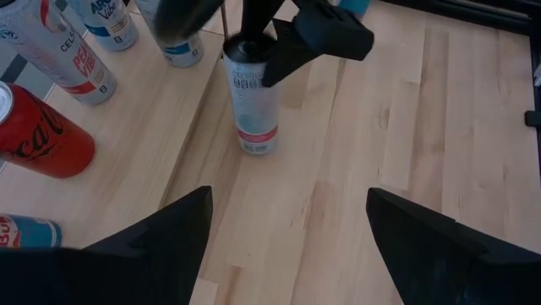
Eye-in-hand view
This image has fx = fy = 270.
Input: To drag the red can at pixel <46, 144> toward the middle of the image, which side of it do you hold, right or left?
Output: Right.
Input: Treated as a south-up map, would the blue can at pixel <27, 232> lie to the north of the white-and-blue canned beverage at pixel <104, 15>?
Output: Yes.
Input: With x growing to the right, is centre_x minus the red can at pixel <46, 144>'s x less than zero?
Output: No.
